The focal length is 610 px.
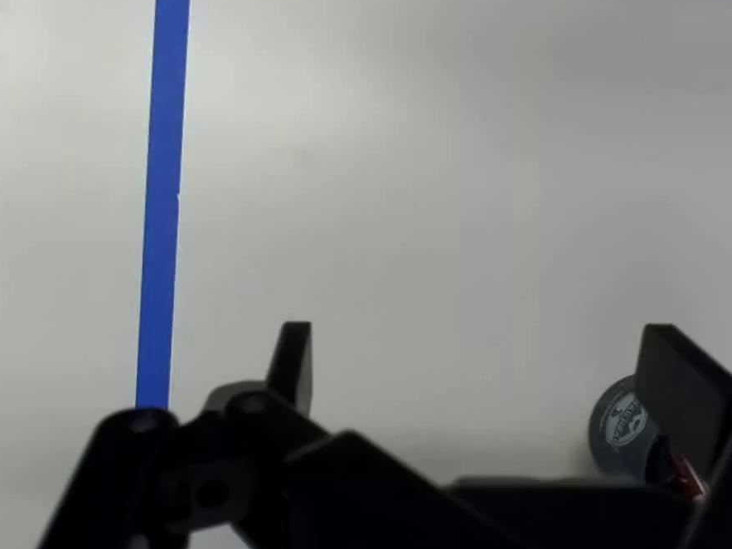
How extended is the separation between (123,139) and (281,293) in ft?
0.514

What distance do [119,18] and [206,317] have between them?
0.219 meters

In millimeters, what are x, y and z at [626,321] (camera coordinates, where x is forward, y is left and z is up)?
(480, -204, -37)

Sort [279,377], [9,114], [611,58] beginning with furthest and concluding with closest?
[611,58], [9,114], [279,377]

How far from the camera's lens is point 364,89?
447 mm

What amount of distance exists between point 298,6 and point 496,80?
0.155m

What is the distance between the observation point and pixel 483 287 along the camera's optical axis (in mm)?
466

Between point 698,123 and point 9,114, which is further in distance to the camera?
point 698,123

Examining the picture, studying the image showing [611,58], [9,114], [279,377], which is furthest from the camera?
[611,58]

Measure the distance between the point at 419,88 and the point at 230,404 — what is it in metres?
0.379

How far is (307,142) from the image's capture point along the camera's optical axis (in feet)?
1.462

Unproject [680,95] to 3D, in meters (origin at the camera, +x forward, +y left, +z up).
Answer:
(0.472, -0.241, 0.137)

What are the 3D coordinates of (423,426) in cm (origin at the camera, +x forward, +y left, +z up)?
(46.8, -4.4, -11.7)

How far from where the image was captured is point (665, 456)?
397mm

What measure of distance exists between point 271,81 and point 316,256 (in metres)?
0.131

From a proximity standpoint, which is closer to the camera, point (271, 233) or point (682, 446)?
point (682, 446)

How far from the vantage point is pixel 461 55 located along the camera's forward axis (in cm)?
45.2

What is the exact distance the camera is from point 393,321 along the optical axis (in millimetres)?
461

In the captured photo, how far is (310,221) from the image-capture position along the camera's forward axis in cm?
45.0

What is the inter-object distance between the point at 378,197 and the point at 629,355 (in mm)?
234

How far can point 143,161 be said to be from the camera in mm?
434

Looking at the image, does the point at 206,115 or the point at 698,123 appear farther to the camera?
the point at 698,123

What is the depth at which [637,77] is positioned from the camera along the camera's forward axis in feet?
1.534
